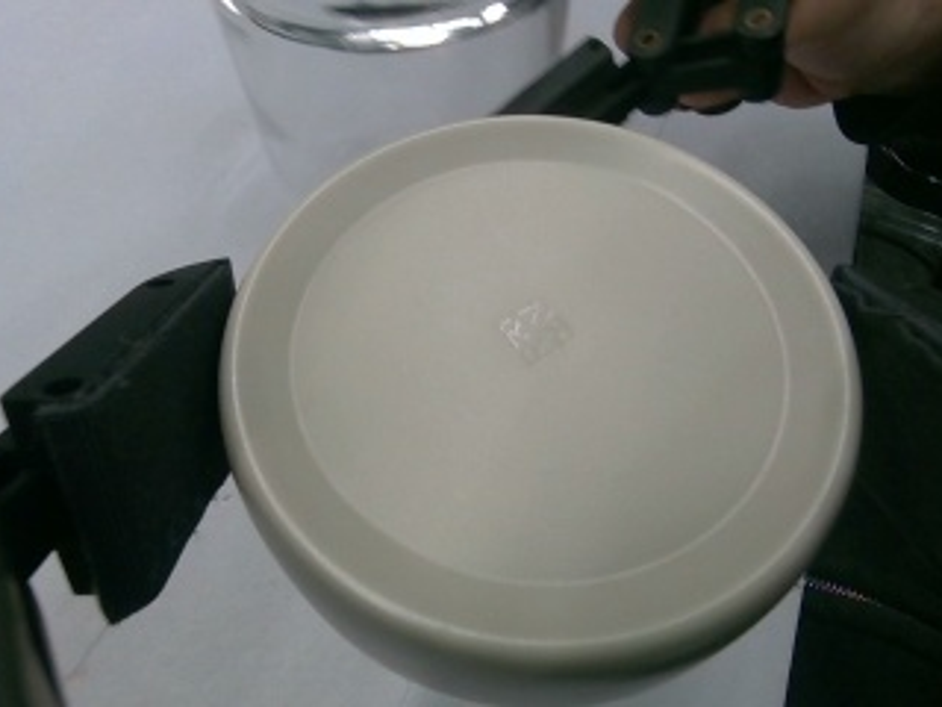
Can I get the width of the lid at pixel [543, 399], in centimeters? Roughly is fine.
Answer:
7
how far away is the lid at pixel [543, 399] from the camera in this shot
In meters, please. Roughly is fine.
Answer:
0.08
